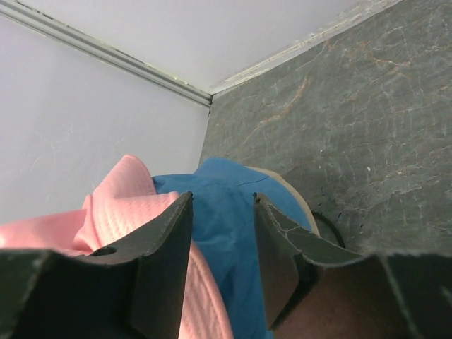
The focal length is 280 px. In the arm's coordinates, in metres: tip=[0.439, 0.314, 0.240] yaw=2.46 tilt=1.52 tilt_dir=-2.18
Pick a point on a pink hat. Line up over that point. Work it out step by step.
Pink hat: pixel (124, 201)
Going straight down, the gripper lands at: (417, 263)
Gap right in the image ~ -0.076 m
Gap up in the image ~ 0.022 m
Image right, in the arm's axes = (cos(yaw), sin(yaw)) = (cos(2.46), sin(2.46)) = (-0.777, 0.630)
Image up, in the arm's axes = (-sin(yaw), cos(yaw)) = (-0.630, -0.777)
Move = gap right * image right + gap up * image up = -0.076 * (-0.777, 0.630) + 0.022 * (-0.630, -0.777) = (0.045, -0.065) m
New position = tip + move = (0.439, 0.314) + (0.045, -0.065) = (0.484, 0.249) m
Length of the move = sqrt(0.045**2 + (-0.065)**2) = 0.079 m
Lined up already (within 0.02 m)? 0.079 >= 0.02, so no
